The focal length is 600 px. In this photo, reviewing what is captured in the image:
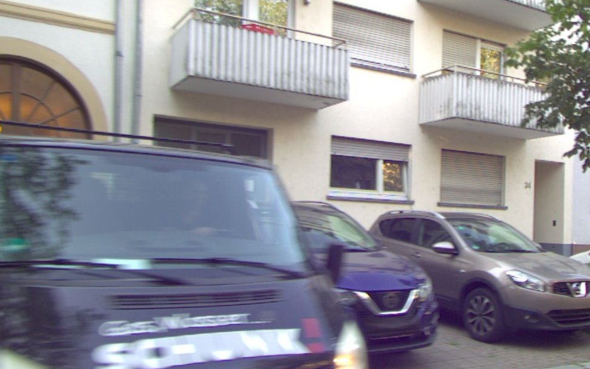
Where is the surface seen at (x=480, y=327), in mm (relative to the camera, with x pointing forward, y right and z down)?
(7469, 2400, 1778)

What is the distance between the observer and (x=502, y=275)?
282 inches

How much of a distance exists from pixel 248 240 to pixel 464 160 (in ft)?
39.2

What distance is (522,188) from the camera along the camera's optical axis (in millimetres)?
15269

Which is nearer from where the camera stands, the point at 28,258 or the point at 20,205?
the point at 28,258

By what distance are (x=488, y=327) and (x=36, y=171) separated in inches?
222

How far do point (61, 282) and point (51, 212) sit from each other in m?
1.54

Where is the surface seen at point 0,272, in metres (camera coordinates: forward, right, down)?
(2.76, -1.29, 0.38)

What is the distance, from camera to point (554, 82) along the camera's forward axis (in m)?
8.71

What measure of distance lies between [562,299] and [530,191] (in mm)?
10506

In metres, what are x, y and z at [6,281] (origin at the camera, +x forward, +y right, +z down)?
(2.57, -1.18, 0.39)

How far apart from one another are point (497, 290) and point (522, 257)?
63 cm

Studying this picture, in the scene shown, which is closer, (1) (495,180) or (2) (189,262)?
(2) (189,262)

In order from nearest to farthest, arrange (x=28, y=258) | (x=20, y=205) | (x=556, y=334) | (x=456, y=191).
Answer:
(x=28, y=258) < (x=20, y=205) < (x=556, y=334) < (x=456, y=191)

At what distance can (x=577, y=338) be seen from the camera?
24.6 ft

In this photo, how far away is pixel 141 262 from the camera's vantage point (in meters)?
3.06

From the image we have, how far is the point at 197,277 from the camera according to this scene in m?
2.97

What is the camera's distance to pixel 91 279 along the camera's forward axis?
9.00 feet

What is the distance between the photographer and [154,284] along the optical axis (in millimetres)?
2858

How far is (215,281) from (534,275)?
17.6 ft

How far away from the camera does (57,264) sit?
9.61 ft

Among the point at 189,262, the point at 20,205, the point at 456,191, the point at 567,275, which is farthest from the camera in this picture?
the point at 456,191
